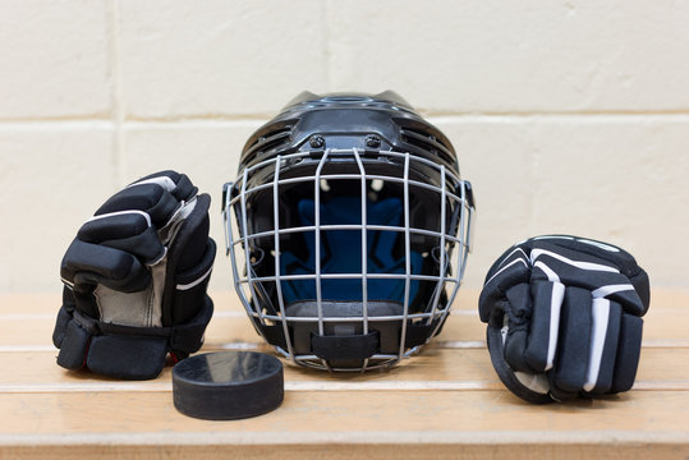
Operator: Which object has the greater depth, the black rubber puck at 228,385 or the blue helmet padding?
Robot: The blue helmet padding
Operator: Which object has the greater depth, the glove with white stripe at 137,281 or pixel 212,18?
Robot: Pixel 212,18
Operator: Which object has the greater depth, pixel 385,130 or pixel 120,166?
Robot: Pixel 120,166
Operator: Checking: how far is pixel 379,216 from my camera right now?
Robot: About 33.9 inches
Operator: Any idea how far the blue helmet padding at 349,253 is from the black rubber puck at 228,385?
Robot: About 9.7 inches
